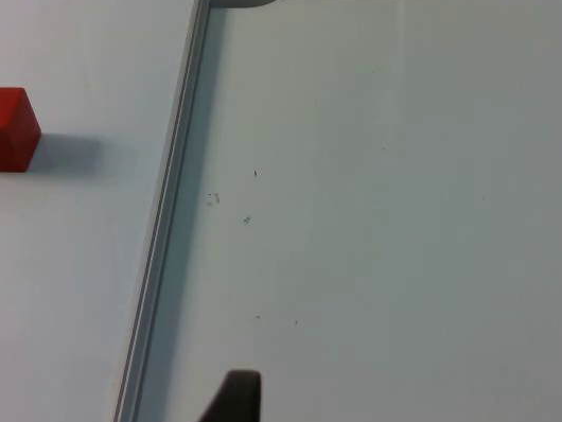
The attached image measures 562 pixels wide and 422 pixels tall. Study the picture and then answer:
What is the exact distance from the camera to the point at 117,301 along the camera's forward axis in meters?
0.46

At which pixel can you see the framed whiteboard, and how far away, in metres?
[74, 289], 0.463 metres

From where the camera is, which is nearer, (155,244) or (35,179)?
(155,244)

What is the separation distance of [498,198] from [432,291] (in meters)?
0.11

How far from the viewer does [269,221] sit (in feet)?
1.68

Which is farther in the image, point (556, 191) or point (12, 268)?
point (556, 191)

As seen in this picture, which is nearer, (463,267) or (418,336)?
(418,336)

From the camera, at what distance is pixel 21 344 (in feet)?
1.43

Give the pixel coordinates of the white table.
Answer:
[424, 236]

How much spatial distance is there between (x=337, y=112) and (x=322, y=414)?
0.30m

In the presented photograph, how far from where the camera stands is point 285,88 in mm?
627

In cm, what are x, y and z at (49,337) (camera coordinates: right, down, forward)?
(-15.6, 8.6, 43.7)

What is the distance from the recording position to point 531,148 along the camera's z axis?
0.56 meters

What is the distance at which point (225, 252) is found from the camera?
1.612 feet

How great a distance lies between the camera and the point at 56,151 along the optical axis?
0.56 metres

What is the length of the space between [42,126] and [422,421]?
410mm

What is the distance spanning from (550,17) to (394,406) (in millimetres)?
486

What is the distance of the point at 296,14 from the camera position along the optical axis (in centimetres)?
71.5

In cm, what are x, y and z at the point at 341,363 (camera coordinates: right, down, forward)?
(4.0, 10.1, 42.3)
